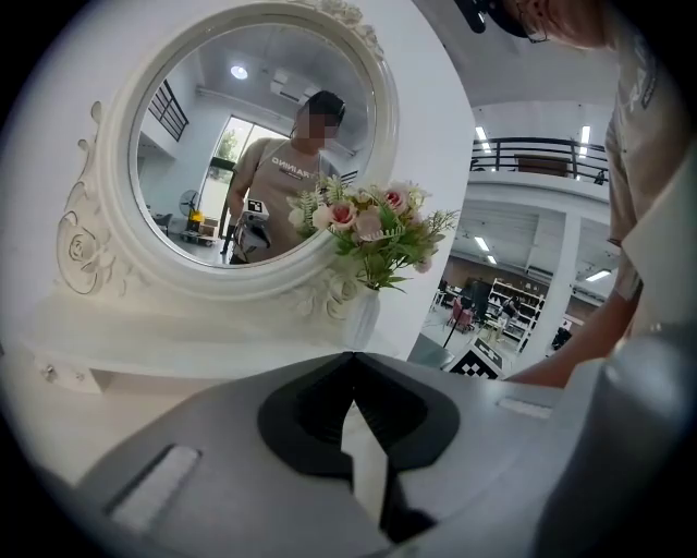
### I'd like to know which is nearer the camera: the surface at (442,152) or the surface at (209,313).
I'd say the surface at (209,313).

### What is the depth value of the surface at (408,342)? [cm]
I'd estimate 78.6 centimetres.

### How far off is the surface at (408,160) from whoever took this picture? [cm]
That's 39.9 centimetres.

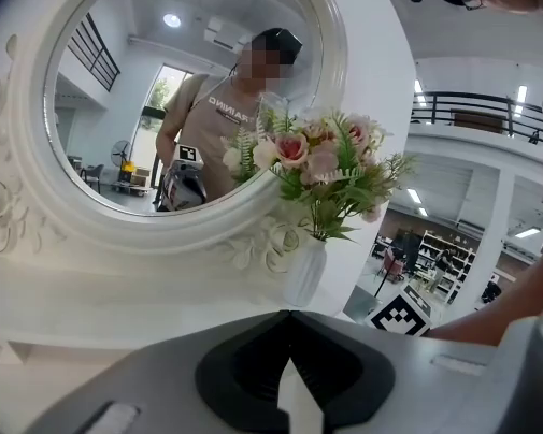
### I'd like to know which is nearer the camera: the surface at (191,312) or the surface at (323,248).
I'd say the surface at (191,312).

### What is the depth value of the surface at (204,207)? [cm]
I'd estimate 24.0 centimetres.

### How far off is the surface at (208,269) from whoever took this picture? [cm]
That's 25.5 centimetres.

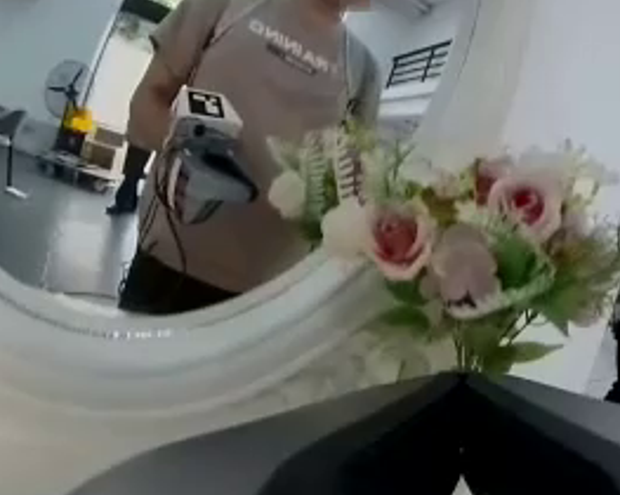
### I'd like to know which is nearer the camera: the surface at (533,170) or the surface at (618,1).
I'd say the surface at (533,170).

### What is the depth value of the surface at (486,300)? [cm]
I'd estimate 15.7 centimetres.

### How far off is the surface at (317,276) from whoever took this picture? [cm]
That's 28.0 centimetres.

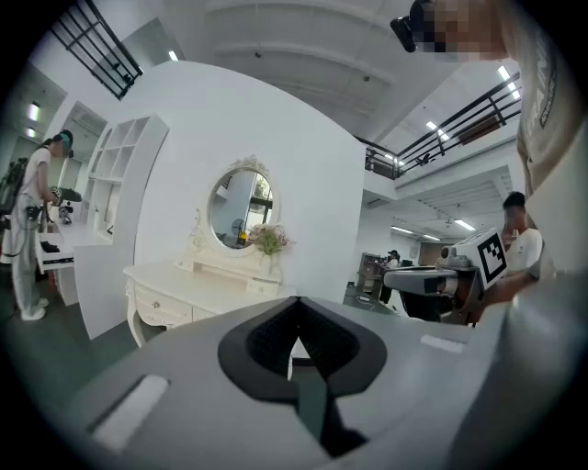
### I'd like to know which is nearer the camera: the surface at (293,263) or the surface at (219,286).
I'd say the surface at (219,286).

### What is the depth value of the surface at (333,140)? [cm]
I'd estimate 104.3 centimetres.

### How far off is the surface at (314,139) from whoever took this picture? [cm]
That's 101.3 centimetres.

